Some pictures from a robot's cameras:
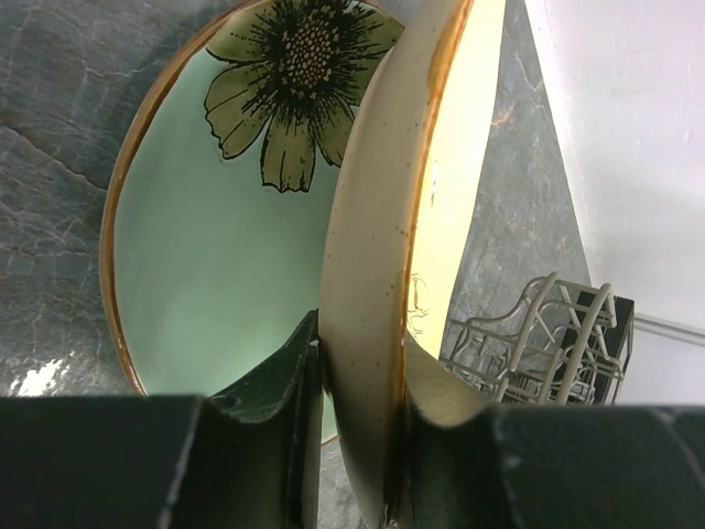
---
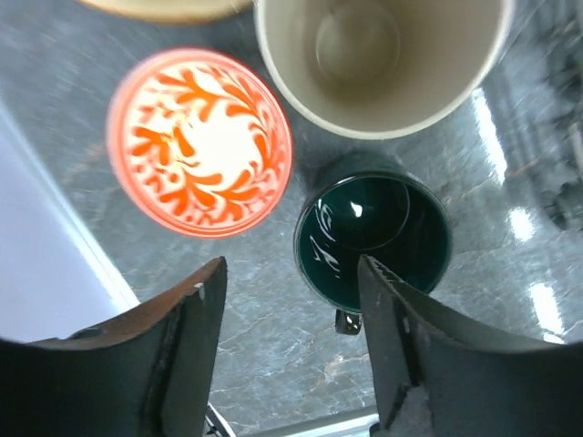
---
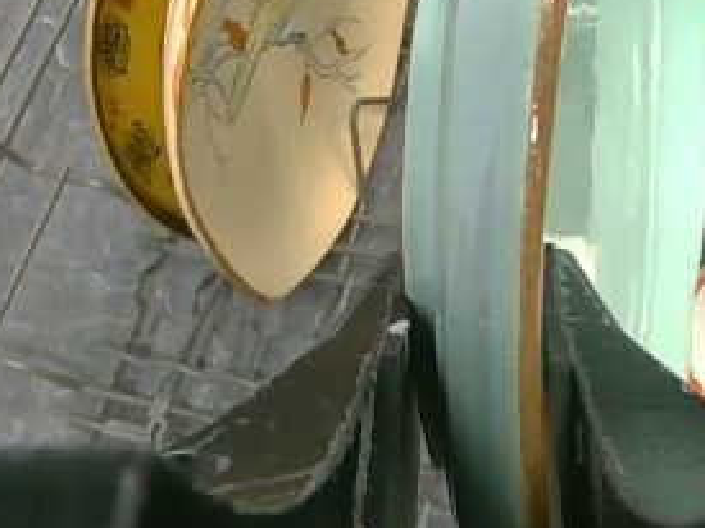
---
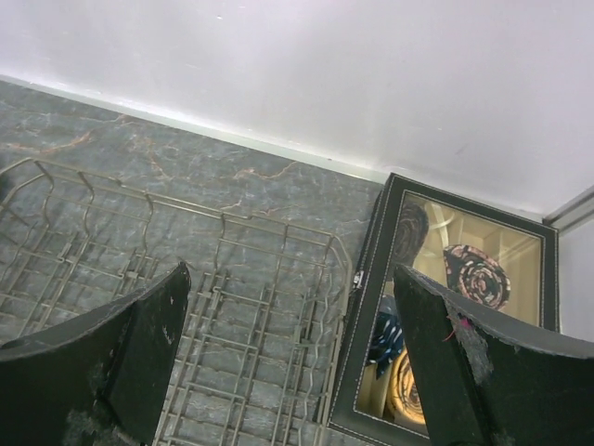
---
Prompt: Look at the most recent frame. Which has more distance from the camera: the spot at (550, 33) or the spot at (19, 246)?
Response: Of the pair the spot at (19, 246) and the spot at (550, 33), the one farther out is the spot at (19, 246).

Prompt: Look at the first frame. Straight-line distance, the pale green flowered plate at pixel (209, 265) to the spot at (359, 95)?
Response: A string stretched from the pale green flowered plate at pixel (209, 265) to the spot at (359, 95) would measure 4.0 inches.

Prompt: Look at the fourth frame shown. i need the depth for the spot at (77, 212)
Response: The image puts the spot at (77, 212) at a depth of 20.7 inches.

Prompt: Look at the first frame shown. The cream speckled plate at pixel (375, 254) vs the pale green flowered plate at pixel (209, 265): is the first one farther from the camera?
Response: No

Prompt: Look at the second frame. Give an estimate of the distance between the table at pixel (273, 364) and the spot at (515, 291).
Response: From the table at pixel (273, 364) to the spot at (515, 291) it is 8.8 inches.

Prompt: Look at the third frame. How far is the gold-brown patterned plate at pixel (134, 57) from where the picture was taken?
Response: The gold-brown patterned plate at pixel (134, 57) has a depth from the camera of 15.5 inches.

